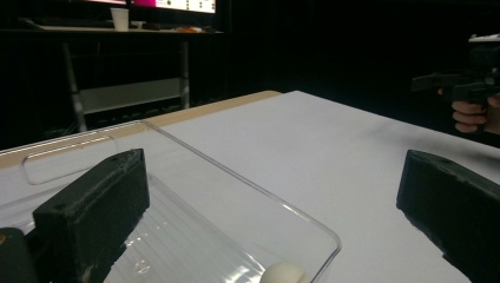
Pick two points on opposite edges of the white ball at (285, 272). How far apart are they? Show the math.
Real size ≈ 2.9 cm
Endpoints: (264, 272), (304, 272)
Size in the image = 304 − 264 = 40 px
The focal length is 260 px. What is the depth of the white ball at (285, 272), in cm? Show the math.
Depth = focal length × real size / size in the image = 260 × 2.9 / 40 = 18.9 cm
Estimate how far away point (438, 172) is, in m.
0.075
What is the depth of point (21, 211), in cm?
26.7
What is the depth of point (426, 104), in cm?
61.8
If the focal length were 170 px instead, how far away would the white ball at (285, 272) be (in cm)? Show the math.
Depth = focal length × real size / size in the image = 170 × 2.9 / 40 = 12.3 cm
